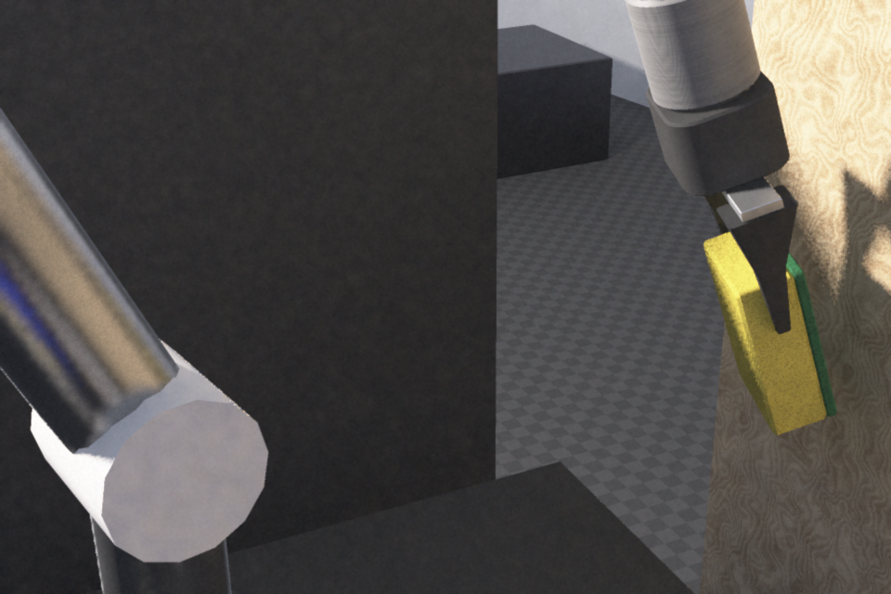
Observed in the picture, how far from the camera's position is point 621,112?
3915 mm

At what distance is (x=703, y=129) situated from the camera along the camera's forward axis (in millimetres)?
620

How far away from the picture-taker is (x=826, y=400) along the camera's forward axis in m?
0.712

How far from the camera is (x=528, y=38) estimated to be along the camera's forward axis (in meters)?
3.589

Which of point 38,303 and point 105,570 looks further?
point 105,570

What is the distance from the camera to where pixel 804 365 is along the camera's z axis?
69.8 centimetres

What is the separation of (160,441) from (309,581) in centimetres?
28.2

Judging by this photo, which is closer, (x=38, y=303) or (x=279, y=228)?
(x=38, y=303)

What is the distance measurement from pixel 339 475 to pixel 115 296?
1.534 ft

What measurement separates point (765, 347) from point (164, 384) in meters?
0.356

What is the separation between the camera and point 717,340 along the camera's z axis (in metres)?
2.523

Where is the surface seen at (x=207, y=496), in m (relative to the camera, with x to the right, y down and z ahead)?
(-0.091, 0.076, 0.481)

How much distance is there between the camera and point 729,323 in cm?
73.5

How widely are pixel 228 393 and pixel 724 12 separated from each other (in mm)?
414

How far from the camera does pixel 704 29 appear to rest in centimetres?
60.1

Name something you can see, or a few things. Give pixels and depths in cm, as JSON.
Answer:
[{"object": "sponge", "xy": [768, 354], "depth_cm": 69.2}]

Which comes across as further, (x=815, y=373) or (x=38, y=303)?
(x=815, y=373)

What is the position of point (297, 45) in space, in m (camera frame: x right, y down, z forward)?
(-0.090, -0.152, 0.760)
